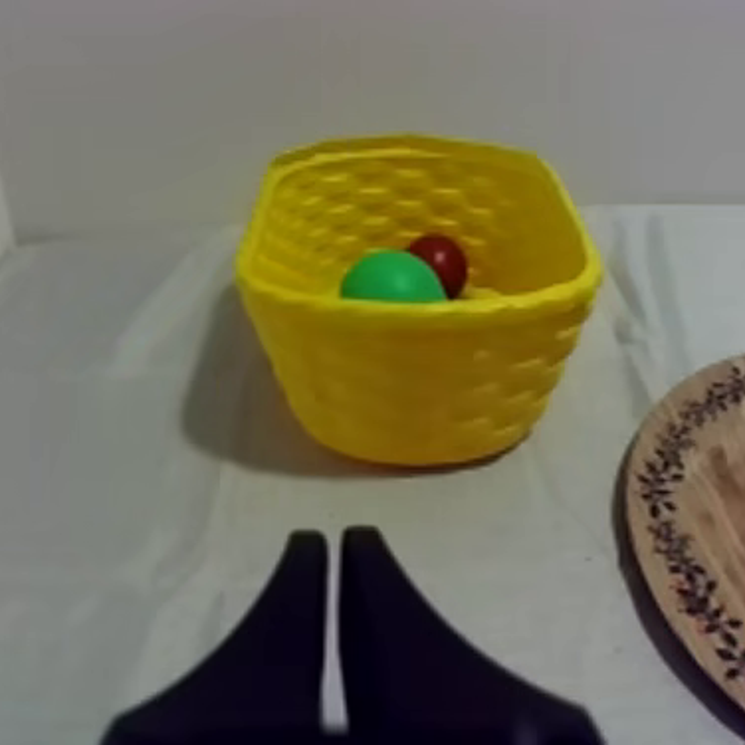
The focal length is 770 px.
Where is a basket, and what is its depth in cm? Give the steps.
Location: (423, 379)
Edge pixels: (242, 301), (593, 301)
Apparent size = 593 - 242 = 351 px
Physical size ~ 17.1 cm
Depth = focal length * physical size / apparent size = 770 * 17.1 / 351 = 37.5 cm
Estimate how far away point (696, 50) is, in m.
0.577
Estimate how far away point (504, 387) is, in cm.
36.8
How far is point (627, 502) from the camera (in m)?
0.356
